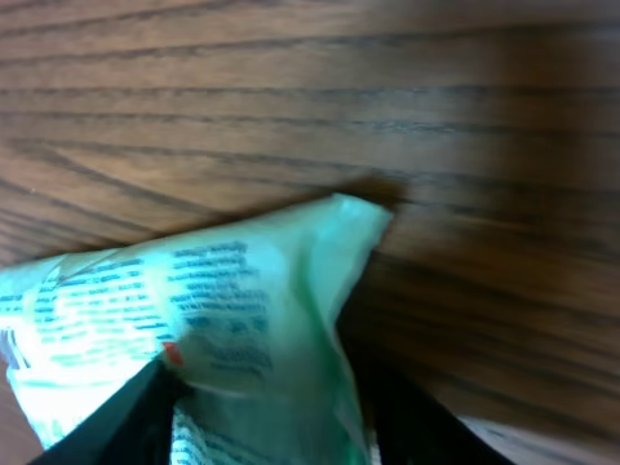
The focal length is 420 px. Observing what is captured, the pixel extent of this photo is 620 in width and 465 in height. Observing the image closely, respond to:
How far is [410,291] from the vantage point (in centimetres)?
8.8

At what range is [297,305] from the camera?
0.261ft

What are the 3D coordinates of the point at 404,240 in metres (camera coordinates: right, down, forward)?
(0.019, 0.002, 0.085)

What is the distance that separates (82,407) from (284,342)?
6.5cm

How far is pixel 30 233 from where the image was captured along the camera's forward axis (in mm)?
125

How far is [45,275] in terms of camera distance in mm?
104

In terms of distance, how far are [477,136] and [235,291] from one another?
5.2 cm

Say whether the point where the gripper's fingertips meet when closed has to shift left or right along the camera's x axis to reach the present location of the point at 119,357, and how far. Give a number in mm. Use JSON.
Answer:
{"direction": "left", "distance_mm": 39}

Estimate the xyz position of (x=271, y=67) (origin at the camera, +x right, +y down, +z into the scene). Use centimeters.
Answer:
(-0.8, -3.3, 8.3)

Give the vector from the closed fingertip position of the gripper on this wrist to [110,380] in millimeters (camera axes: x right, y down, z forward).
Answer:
(-43, 2, 5)

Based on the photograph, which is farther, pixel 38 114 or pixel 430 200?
pixel 38 114

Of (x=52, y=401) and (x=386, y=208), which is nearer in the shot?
(x=386, y=208)

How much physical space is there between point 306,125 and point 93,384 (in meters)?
0.082

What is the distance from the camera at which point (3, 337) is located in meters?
0.112

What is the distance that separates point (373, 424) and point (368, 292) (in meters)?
0.027

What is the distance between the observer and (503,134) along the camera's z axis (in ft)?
0.240

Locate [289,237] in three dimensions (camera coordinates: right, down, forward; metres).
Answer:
(-0.004, 0.001, 0.078)

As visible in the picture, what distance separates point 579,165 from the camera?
0.071m

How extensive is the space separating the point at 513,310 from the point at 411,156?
0.035 metres

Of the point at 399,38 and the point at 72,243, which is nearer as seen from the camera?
the point at 399,38

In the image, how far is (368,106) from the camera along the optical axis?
79 millimetres

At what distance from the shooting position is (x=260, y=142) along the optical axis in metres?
0.089

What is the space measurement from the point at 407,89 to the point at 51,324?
100mm

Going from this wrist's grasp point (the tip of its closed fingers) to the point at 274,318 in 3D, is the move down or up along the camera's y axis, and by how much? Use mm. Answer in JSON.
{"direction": "up", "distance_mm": 18}

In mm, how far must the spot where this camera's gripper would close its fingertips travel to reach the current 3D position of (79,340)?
51
